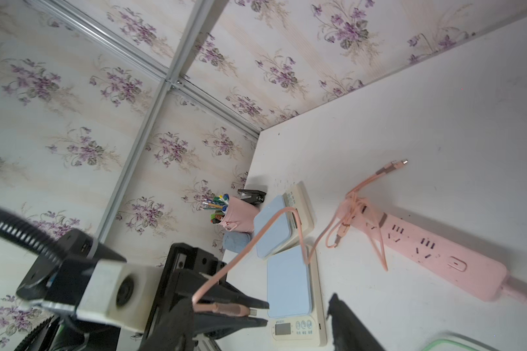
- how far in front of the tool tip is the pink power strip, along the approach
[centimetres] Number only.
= 12.1
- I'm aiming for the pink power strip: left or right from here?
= right
